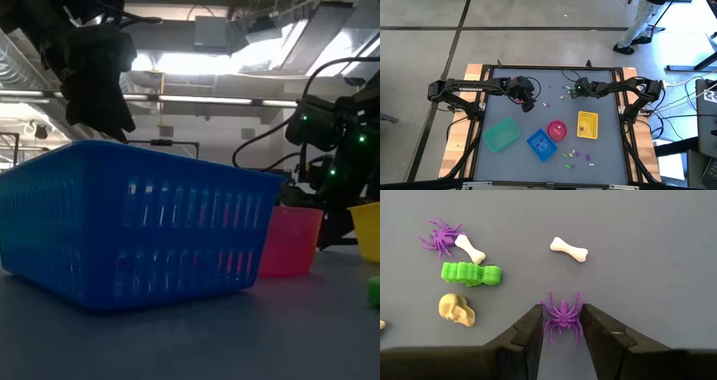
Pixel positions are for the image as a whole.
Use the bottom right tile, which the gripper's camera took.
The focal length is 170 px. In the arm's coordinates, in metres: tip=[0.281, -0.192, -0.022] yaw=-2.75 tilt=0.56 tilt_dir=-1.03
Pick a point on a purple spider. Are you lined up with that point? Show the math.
Purple spider: pixel (563, 312)
Going straight down, the gripper lands at: (563, 313)
Gap right in the picture ≈ -0.001 m
Gap up in the picture ≈ 0.000 m
Picture right, in the arm's axes = (cos(yaw), sin(yaw)) = (cos(-2.75), sin(-2.75)) = (-0.924, -0.382)
Picture up, in the arm's axes = (-sin(yaw), cos(yaw)) = (0.382, -0.924)
Move = gap right × picture right + gap up × picture up = -0.001 × (-0.924, -0.382) + 0.000 × (0.382, -0.924) = (0.001, 0.000) m
Goal = tip + move = (0.281, -0.192) + (0.001, 0.000) = (0.282, -0.192) m
Distance to move = √(0.001² + 0.000²) = 0.001 m
Lined up (within 0.02 m)? 0.001 < 0.02, so yes
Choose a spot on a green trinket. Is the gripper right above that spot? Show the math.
Green trinket: pixel (470, 273)
Going straight down, the gripper lands at: (563, 313)
Gap right in the picture ≈ -0.055 m
Gap up in the picture ≈ 0.023 m
Picture right, in the arm's axes = (cos(yaw), sin(yaw)) = (cos(-2.75), sin(-2.75)) = (-0.924, -0.382)
Picture up, in the arm's axes = (-sin(yaw), cos(yaw)) = (0.382, -0.924)
Move = gap right × picture right + gap up × picture up = -0.055 × (-0.924, -0.382) + 0.023 × (0.382, -0.924) = (0.060, 0.000) m
Goal = tip + move = (0.281, -0.192) + (0.060, 0.000) = (0.341, -0.192) m
Distance to move = √(0.060² + 0.000²) = 0.060 m
Lined up (within 0.02 m)? 0.060 ≥ 0.02, so no
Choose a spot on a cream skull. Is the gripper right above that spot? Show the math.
Cream skull: pixel (457, 308)
Going straight down, the gripper lands at: (563, 313)
Gap right in the picture ≈ -0.061 m
Gap up in the picture ≈ 0.002 m
Picture right, in the arm's axes = (cos(yaw), sin(yaw)) = (cos(-2.75), sin(-2.75)) = (-0.924, -0.382)
Picture up, in the arm's axes = (-sin(yaw), cos(yaw)) = (0.382, -0.924)
Move = gap right × picture right + gap up × picture up = -0.061 × (-0.924, -0.382) + 0.002 × (0.382, -0.924) = (0.057, 0.021) m
Goal = tip + move = (0.281, -0.192) + (0.057, 0.021) = (0.338, -0.171) m
Distance to move = √(0.057² + 0.021²) = 0.061 m
Lined up (within 0.02 m)? 0.061 ≥ 0.02, so no
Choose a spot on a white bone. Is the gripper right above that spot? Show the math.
White bone: pixel (569, 250)
Going straight down, the gripper lands at: (563, 313)
Gap right in the picture ≈ 0.003 m
Gap up in the picture ≈ 0.040 m
Picture right, in the arm's axes = (cos(yaw), sin(yaw)) = (cos(-2.75), sin(-2.75)) = (-0.924, -0.382)
Picture up, in the arm's axes = (-sin(yaw), cos(yaw)) = (0.382, -0.924)
Move = gap right × picture right + gap up × picture up = 0.003 × (-0.924, -0.382) + 0.040 × (0.382, -0.924) = (0.013, -0.038) m
Goal = tip + move = (0.281, -0.192) + (0.013, -0.038) = (0.294, -0.230) m
Distance to move = √(0.013² + (-0.038)²) = 0.040 m
Lined up (within 0.02 m)? 0.040 ≥ 0.02, so no
